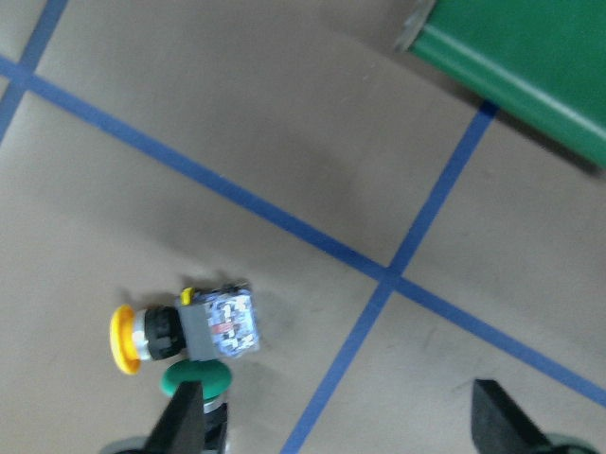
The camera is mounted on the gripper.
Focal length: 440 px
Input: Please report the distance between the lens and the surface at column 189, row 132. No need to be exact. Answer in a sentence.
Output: The range from the camera to the surface at column 189, row 132 is 25 centimetres.
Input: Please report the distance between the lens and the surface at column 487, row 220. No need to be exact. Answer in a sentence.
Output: The range from the camera to the surface at column 487, row 220 is 26 centimetres.
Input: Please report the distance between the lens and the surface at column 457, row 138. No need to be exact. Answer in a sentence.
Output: The range from the camera to the surface at column 457, row 138 is 25 centimetres.
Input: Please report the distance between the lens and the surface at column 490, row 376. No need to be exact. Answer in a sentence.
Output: The range from the camera to the surface at column 490, row 376 is 27 centimetres.
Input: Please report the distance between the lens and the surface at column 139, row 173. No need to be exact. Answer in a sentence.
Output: The range from the camera to the surface at column 139, row 173 is 25 centimetres.
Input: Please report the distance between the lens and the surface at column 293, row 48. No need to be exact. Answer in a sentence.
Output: The range from the camera to the surface at column 293, row 48 is 25 centimetres.
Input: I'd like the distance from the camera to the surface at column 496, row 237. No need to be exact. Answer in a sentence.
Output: From where the picture was taken, the surface at column 496, row 237 is about 26 centimetres away.
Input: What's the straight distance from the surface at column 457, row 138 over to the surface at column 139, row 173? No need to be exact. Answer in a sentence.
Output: The vector from the surface at column 457, row 138 to the surface at column 139, row 173 has a length of 18 centimetres.
